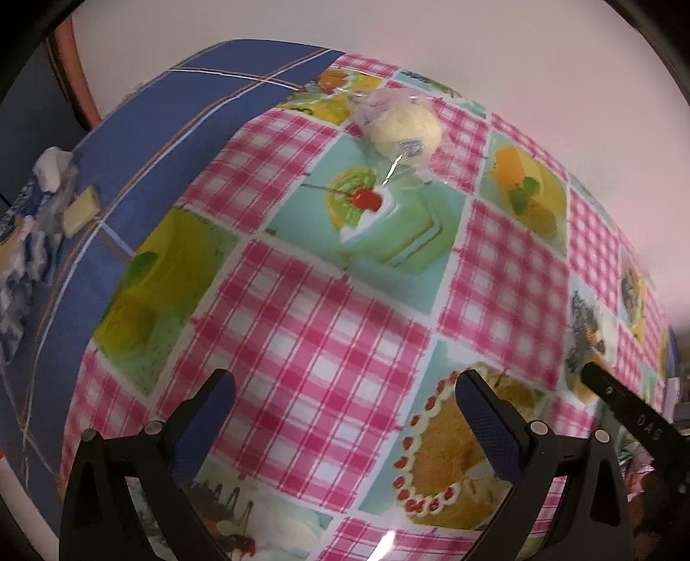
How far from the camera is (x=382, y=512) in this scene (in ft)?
0.38

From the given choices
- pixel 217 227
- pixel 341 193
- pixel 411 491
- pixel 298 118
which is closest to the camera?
pixel 411 491

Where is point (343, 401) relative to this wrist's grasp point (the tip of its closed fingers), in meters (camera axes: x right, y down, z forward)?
(0.000, 0.021, 0.003)

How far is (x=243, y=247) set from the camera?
15.1 centimetres

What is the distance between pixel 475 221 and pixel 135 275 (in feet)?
0.82

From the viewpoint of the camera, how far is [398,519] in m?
0.11

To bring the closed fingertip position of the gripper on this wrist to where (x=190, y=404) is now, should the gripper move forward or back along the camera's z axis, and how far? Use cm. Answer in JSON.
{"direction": "back", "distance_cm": 5.5}

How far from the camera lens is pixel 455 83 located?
0.764 ft

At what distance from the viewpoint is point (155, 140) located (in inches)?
6.73

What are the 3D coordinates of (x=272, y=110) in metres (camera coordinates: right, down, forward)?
(-0.066, -0.171, 0.194)

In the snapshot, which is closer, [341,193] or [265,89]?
[341,193]

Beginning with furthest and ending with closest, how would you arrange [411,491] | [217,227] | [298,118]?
[298,118], [217,227], [411,491]

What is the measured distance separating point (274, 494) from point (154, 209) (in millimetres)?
203

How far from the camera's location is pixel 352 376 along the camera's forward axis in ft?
0.45

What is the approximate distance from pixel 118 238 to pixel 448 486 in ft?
0.92

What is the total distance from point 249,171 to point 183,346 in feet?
0.42

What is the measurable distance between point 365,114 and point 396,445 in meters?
0.22

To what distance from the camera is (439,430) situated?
134 millimetres

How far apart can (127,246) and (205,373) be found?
0.11 metres

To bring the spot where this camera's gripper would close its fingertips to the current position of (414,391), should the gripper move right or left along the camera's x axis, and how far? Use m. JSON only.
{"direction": "right", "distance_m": 0.040}

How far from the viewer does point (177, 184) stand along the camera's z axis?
0.16 meters

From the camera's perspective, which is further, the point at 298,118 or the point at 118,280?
the point at 298,118

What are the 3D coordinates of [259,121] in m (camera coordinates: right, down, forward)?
(-0.073, -0.151, 0.185)

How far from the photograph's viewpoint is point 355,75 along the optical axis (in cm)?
22.5

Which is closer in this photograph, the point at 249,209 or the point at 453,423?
the point at 453,423

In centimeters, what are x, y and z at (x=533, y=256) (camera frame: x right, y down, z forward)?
(16.2, -3.4, 18.3)

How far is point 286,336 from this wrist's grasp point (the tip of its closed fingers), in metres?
0.03
